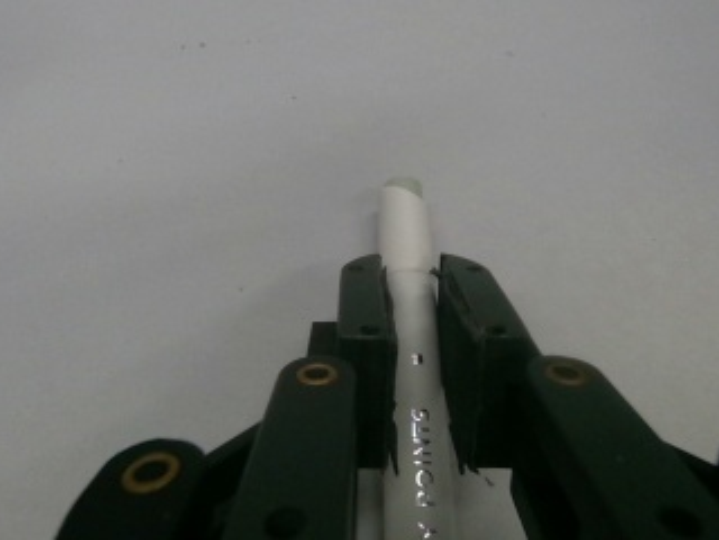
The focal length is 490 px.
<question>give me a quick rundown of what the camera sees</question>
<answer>A dark two-jaw gripper reaches in from the bottom of the view with a slim white pen-like object between its jaws. Behind it is a plain, pale grey-white surface with a few tiny dark specks, and nothing else is lying on it.</answer>
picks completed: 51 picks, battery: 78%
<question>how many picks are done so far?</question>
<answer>51 picks have been completed so far.</answer>
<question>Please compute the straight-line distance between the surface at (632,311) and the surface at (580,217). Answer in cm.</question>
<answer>3.0 cm.</answer>
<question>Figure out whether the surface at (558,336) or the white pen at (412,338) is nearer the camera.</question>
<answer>The white pen at (412,338).</answer>
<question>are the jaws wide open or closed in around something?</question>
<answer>Closed in around something</answer>
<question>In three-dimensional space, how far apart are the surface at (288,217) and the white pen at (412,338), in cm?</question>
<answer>5.4 cm.</answer>
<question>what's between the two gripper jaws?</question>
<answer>A white pen-like stick with silvery lettering is between the jaws.</answer>
